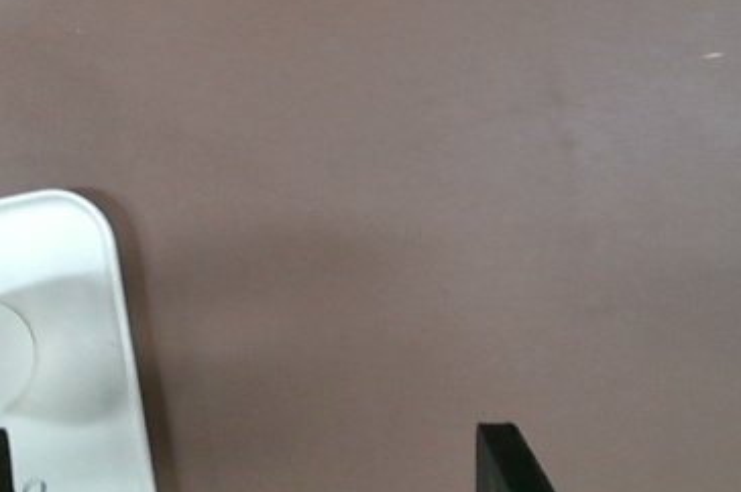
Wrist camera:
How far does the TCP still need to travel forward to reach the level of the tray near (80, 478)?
Looking down the gripper's axis, the fingertips are behind the tray near (80, 478) by 8.8 inches.
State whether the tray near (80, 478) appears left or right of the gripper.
To center on the tray near (80, 478), the arm must translate left.
